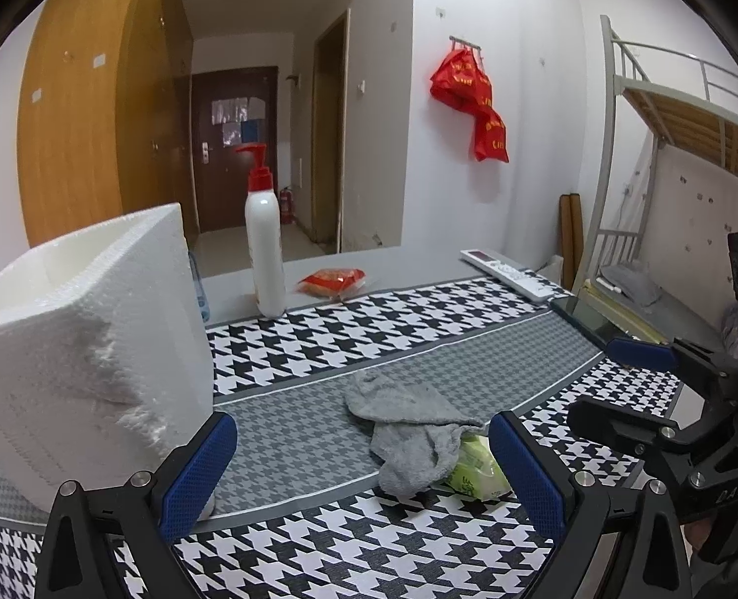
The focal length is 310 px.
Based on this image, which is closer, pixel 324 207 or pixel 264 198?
pixel 264 198

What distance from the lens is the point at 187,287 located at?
0.21 metres

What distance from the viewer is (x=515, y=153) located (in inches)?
58.96

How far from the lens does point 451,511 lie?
0.516 ft

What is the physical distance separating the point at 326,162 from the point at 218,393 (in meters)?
2.67

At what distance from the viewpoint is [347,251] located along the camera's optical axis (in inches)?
84.78

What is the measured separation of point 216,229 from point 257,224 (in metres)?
3.65

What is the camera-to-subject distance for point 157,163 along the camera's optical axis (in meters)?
1.49

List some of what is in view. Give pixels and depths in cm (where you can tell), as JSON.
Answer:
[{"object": "white foam box", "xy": [88, 346]}, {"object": "red packet", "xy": [333, 283], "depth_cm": 39.2}, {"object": "white pump bottle", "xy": [266, 246], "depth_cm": 30.9}, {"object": "green tissue pack", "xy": [475, 476], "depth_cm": 14.8}, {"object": "grey sock", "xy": [410, 433], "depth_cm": 18.5}]

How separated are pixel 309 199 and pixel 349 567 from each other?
301.2 centimetres

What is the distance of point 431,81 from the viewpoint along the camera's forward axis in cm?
113.0

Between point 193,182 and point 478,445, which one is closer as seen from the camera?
point 478,445

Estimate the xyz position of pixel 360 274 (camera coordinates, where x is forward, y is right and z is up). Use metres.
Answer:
(0.414, -0.012, 0.034)

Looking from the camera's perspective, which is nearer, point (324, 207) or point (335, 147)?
point (335, 147)

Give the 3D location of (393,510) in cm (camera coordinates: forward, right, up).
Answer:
(15.9, 1.6, -13.2)

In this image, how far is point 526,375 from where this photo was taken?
27.6 centimetres

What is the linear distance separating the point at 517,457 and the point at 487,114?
1588mm

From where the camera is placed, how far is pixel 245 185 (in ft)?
10.84
